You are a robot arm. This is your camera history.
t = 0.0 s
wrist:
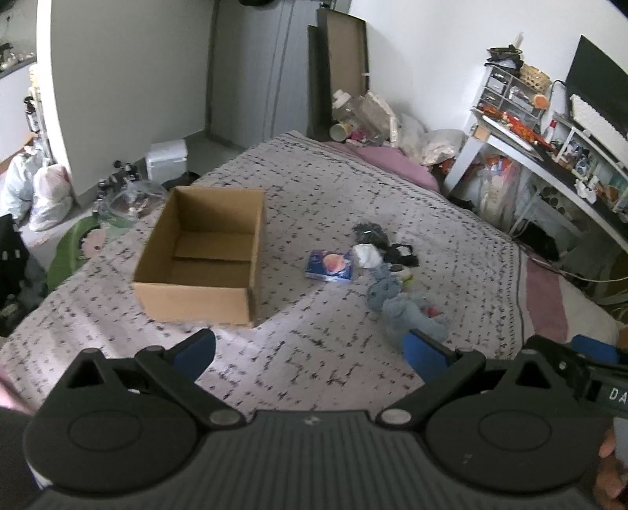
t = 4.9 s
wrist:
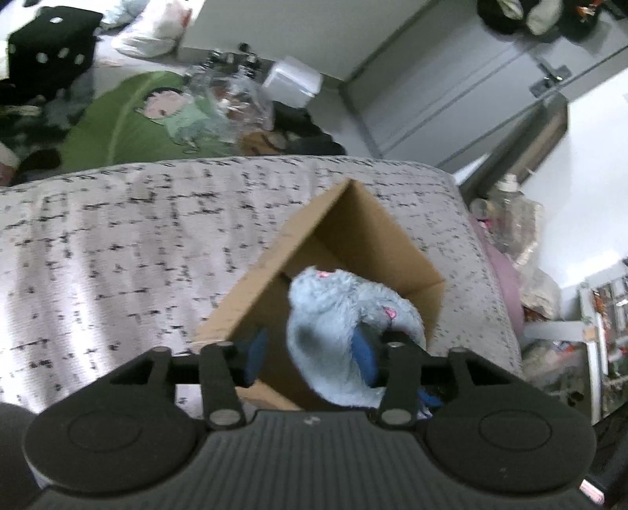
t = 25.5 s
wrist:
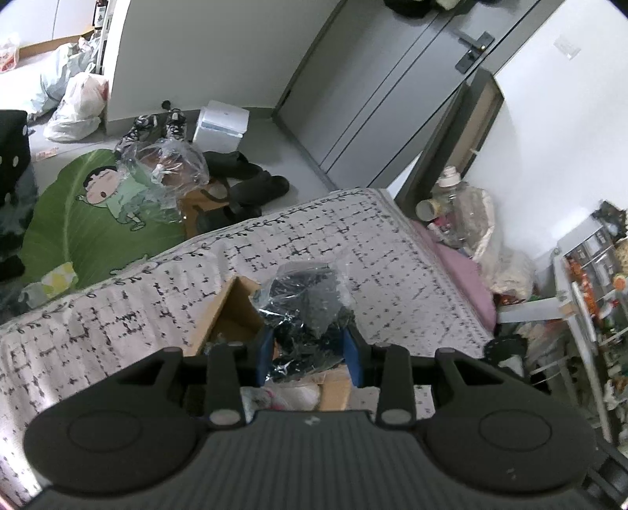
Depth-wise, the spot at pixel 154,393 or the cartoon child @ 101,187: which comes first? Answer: That's the spot at pixel 154,393.
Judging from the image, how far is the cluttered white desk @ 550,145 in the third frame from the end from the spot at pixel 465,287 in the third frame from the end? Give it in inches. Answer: It comes to 28.8 inches.
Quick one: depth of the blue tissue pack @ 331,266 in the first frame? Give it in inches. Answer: About 18.0 inches.
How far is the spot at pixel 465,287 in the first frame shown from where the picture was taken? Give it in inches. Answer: 19.6 inches, roughly.
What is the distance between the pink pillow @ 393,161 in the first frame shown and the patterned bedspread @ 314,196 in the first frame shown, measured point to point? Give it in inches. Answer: It comes to 13.0 inches.
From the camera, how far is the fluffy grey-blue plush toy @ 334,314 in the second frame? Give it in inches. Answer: 5.8 inches.
